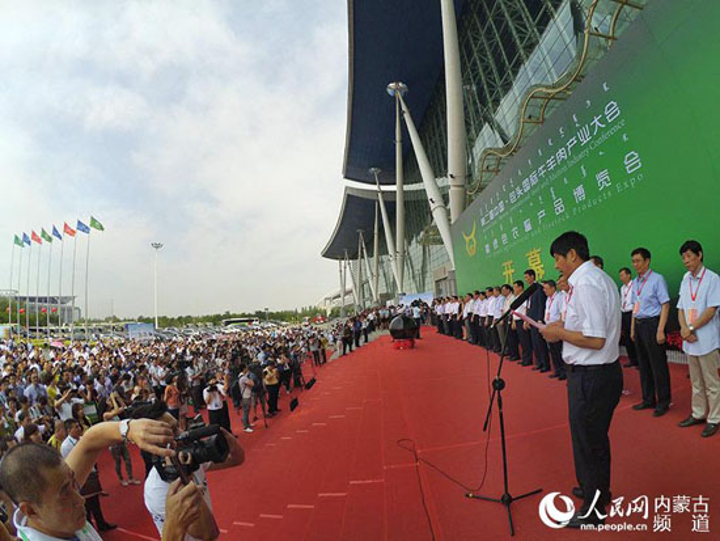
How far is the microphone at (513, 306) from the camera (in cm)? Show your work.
Edges: (535, 282), (498, 325)
Actual span across the view: about 37.1 cm
Span in the image = sqrt((535 - 498)^2 + (325 - 282)^2) = 57 px
Focal length: about 380 px
Depth = focal length * actual span / span in the image = 380 * 37.1 / 57 = 247.3 cm
